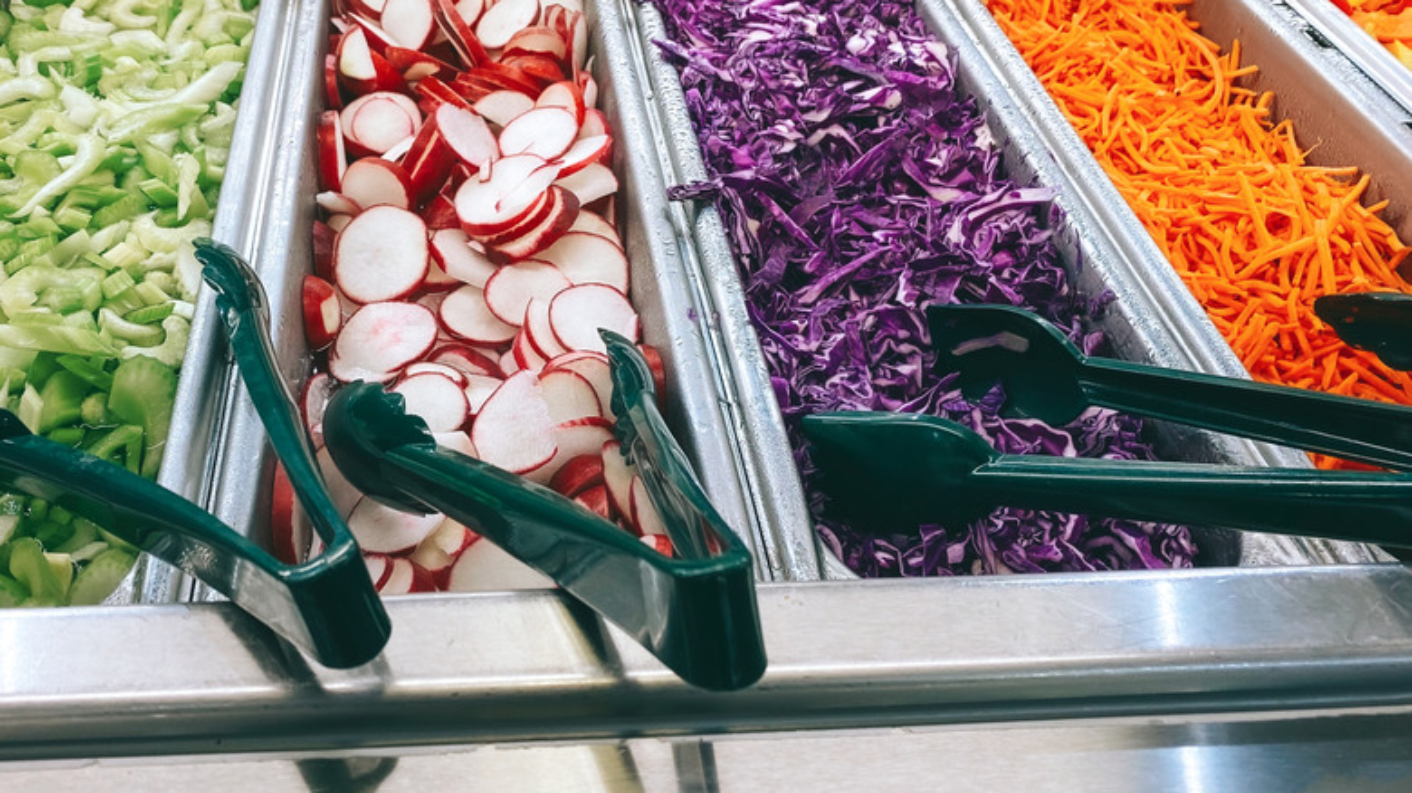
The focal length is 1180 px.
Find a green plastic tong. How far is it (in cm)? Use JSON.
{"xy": [571, 535], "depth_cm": 45.3}
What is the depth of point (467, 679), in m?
0.511
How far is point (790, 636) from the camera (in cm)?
53.4
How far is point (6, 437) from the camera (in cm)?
46.8
